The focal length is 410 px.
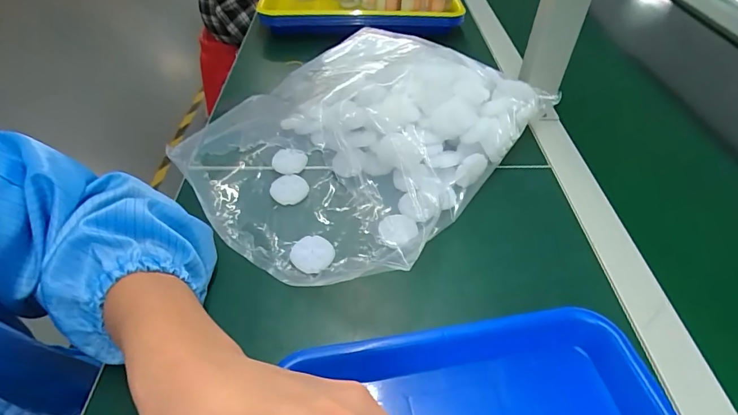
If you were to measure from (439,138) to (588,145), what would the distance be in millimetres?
232

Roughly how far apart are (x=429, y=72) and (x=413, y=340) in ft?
0.886

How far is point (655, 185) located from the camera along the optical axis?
56.6cm

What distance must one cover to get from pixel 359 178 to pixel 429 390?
221 mm

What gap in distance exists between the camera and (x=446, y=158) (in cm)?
41.6

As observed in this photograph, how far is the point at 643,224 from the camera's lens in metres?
0.587

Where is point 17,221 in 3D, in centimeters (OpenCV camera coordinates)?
(-23.7, 0.9, 27.7)

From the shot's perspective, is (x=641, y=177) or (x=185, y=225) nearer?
(x=185, y=225)

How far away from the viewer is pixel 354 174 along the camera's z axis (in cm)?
43.4

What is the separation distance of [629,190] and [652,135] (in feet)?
0.255

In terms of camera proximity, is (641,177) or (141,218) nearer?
(141,218)

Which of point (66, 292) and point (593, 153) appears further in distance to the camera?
point (593, 153)

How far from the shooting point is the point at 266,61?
64.0 centimetres

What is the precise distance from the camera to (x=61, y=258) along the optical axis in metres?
0.255

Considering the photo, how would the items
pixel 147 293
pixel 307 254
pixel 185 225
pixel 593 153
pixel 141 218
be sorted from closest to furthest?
pixel 147 293 < pixel 141 218 < pixel 185 225 < pixel 307 254 < pixel 593 153

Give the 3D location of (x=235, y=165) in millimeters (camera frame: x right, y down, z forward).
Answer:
(-142, -44, 441)

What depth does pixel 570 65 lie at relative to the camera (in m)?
0.436

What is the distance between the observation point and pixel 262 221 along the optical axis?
0.389 m

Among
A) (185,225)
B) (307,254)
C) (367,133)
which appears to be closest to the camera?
(185,225)

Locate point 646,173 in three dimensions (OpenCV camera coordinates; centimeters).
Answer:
(37.7, -4.6, 55.9)

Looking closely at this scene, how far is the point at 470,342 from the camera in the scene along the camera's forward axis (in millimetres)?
282

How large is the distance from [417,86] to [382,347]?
0.279m

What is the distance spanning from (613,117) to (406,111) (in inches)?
10.24
